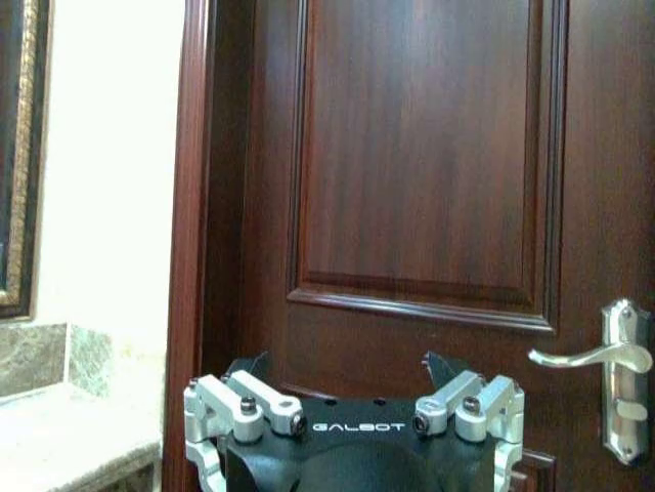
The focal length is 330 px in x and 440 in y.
Query: The spot at <58, 434> — depth, in cm? Just the number.
Result: 60.1
Query: Which lies at a shorter distance from the camera: the spot at <277, 94> or the spot at <427, 204>?
Result: spot at <427, 204>
Query: Checking: how far is the spot at <562, 78> from my camera right now, in cm? Just the number.
Result: 46.5
Query: Looking at this photo, what's the depth of the spot at <541, 320>, in cm? Just the number.
Result: 46.2
Query: How far off is the spot at <317, 161> from whoever took this picture, in cm? Just the number.
Result: 63.9
Query: What's the camera depth reading for the spot at <336, 111>, in cm? Just the number.
Result: 62.8
